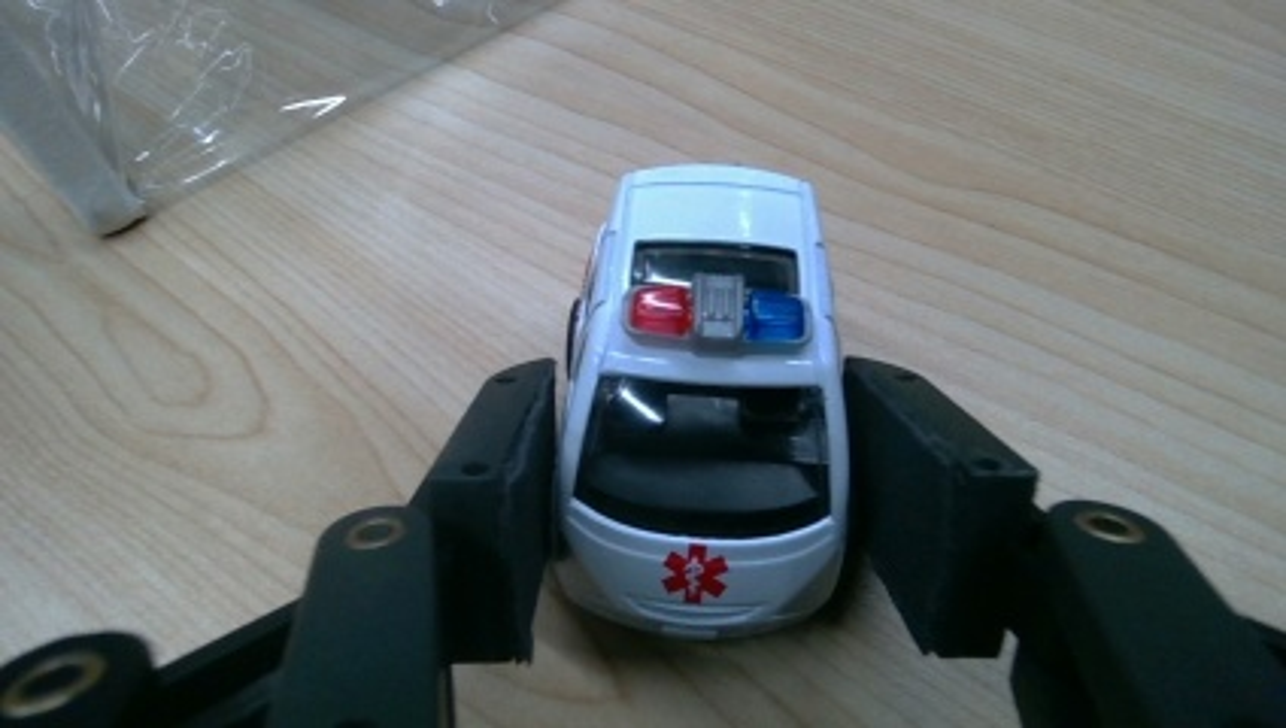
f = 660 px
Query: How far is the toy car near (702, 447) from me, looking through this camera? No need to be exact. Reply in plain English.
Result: It's about 3 inches away.
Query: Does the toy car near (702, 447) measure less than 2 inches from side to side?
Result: Yes.
